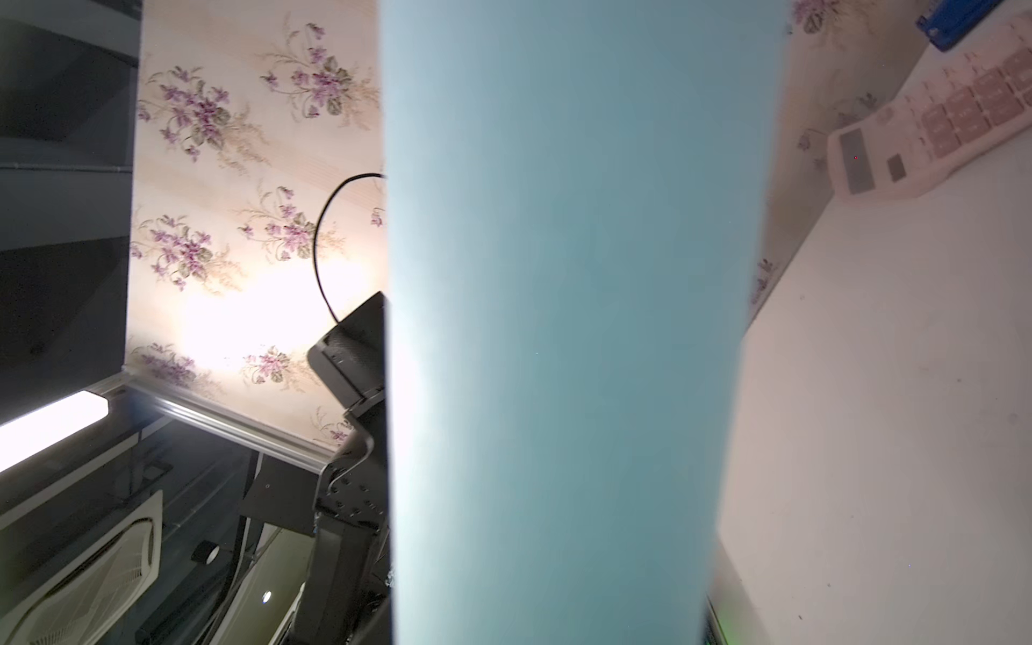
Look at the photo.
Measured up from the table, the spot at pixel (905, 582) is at 0 cm.
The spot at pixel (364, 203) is 58 cm above the table.
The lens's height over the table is 33 cm.
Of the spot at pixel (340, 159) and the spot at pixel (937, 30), the spot at pixel (937, 30) is lower.
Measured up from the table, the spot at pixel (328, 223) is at 63 cm.
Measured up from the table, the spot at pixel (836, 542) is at 0 cm.
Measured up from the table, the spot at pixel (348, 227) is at 60 cm.
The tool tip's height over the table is 31 cm.
